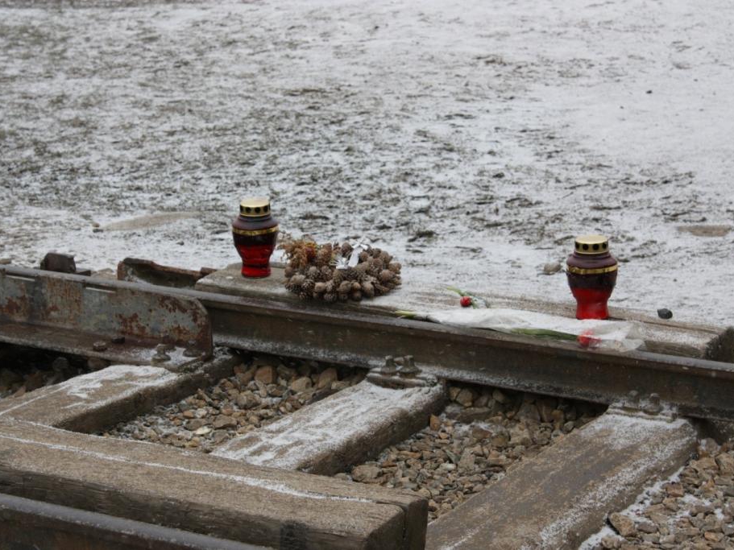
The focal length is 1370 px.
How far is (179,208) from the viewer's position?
9.15m

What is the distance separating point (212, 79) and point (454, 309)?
26.6 ft

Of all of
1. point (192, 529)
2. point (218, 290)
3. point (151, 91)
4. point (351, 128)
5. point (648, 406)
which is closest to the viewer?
point (192, 529)

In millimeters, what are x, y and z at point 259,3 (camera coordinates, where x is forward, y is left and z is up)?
(15624, 1233, 3100)

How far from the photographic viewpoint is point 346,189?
930 centimetres

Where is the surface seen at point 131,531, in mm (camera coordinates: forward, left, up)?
(3109, 535, -584)

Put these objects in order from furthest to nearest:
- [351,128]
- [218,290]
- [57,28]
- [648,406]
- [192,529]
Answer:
[57,28], [351,128], [218,290], [648,406], [192,529]

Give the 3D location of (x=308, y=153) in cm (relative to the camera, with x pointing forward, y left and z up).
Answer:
(1019, 44, 91)

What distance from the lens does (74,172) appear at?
406 inches

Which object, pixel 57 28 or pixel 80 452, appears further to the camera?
pixel 57 28

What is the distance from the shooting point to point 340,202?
29.5 ft

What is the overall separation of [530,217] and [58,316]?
12.0 feet

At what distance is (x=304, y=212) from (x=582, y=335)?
13.9 ft

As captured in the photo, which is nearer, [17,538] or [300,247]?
[17,538]

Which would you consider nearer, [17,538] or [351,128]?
[17,538]

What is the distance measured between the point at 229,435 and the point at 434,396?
741 millimetres

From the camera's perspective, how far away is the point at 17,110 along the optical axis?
1239cm

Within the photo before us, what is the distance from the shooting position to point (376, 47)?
42.7 feet

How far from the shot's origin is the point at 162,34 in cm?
1491

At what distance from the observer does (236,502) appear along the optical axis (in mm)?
3185

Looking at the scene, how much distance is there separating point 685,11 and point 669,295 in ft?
22.0

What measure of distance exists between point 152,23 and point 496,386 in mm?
11374

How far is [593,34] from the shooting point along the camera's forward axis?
502 inches
